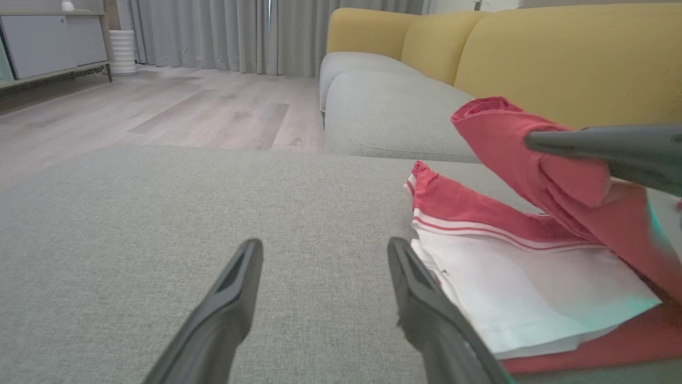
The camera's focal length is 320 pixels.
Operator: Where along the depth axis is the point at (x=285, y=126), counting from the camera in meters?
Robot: Depth: 1.89 m.
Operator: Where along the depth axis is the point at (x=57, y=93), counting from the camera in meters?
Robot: Depth: 2.06 m.
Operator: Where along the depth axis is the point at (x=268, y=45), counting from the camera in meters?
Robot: Depth: 3.47 m.
